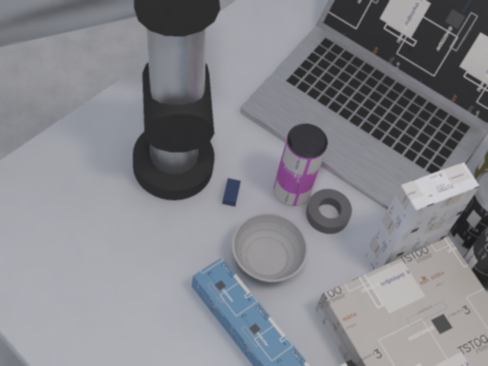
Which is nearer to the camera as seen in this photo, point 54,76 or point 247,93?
point 247,93

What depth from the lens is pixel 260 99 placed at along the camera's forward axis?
1261mm

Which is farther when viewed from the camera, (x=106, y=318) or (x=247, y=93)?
(x=247, y=93)

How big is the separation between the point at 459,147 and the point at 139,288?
515 mm

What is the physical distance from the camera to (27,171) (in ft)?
3.835

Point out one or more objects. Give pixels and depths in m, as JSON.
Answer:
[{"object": "bowl", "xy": [270, 247], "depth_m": 1.147}, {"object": "block", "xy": [231, 192], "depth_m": 1.173}]

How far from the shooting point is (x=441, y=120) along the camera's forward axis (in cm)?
127.6

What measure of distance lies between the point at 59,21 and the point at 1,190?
292mm

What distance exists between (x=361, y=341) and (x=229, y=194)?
274 mm

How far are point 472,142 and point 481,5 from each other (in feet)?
0.656

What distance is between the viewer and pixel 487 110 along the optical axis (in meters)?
1.269

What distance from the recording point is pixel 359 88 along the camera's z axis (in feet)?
4.237

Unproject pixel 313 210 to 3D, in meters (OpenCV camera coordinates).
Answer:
(0.095, 0.037, 1.166)

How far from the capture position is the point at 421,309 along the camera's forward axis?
1.069 metres

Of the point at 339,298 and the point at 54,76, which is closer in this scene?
the point at 339,298

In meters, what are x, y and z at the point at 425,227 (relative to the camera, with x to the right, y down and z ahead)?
(0.225, 0.055, 1.057)

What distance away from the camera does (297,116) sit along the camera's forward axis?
1253 mm

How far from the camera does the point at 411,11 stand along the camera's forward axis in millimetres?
1276
